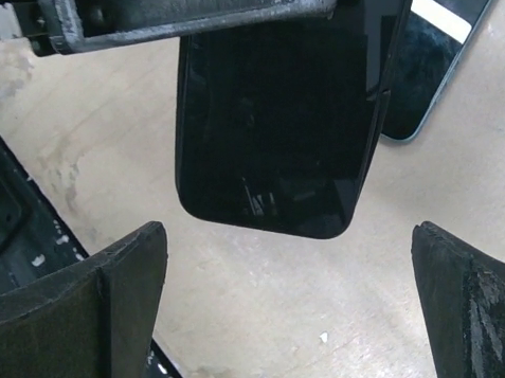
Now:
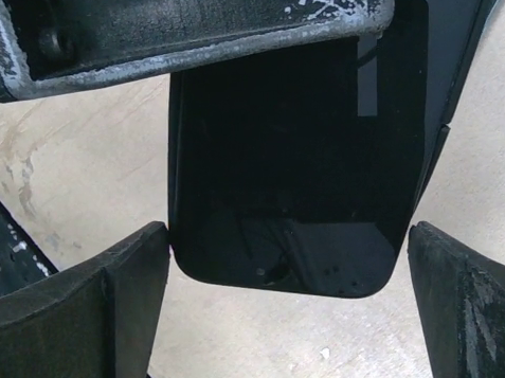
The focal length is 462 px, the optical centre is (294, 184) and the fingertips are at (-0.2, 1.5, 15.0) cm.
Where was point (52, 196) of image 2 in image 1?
[93, 195]
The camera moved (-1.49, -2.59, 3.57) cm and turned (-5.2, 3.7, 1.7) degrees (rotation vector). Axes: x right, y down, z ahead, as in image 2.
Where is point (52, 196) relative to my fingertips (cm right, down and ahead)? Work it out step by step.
Same point in image 1: (93, 195)
Lens distortion: small
Corrected for the turn = (93, 195) rotated by (5.2, -3.7, -1.7) degrees = (56, 159)
Parallax in y = 159 − 196 = -37 px
Pixels from centre = 159 − 184 = -25 px
Depth = (focal length × move down − pixels from centre × move ahead) / parallax = (462 × (-2.59) − (-25) × 3.57) / (-37) = (-1196.58 − (-89.25)) / (-37) = -1107.33 / (-37) = 29.9 cm
Right of the camera ≈ -15.8 cm
Down from the camera ≈ 0.8 cm
Offset = (right, down, depth) − fingertips = (-15.8, 0.8, 29.9) − (-0.2, 1.5, 15.0) = (-15.6, -0.7, 14.9) cm
Is that point where the fingertips would close? no
